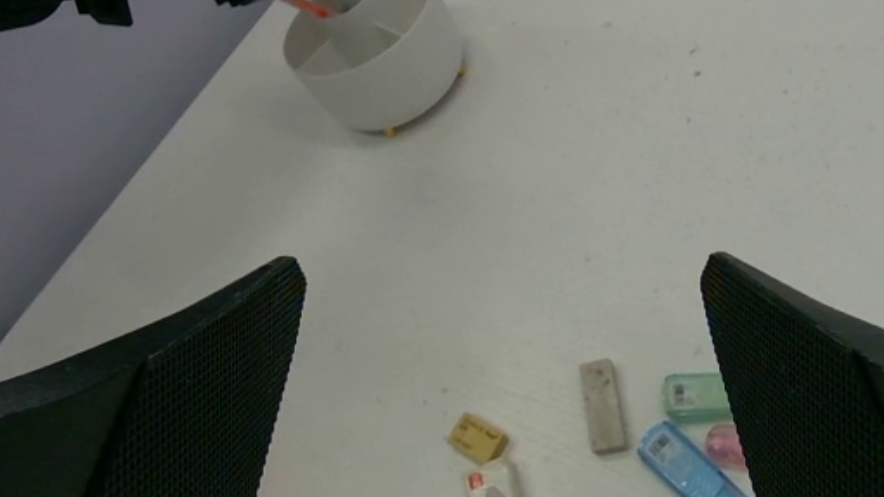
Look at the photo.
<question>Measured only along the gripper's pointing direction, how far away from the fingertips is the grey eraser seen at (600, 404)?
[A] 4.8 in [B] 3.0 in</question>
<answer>[B]</answer>
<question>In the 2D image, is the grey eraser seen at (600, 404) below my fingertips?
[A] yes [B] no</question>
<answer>[A]</answer>
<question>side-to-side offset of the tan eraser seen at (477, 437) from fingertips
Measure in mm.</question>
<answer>18 mm to the left.</answer>
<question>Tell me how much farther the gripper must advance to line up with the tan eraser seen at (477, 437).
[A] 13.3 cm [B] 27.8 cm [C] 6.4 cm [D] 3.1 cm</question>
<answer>[C]</answer>
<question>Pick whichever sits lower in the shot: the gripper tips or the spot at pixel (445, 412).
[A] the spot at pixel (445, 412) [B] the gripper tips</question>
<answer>[A]</answer>
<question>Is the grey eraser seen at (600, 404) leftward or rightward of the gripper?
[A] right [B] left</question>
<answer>[A]</answer>
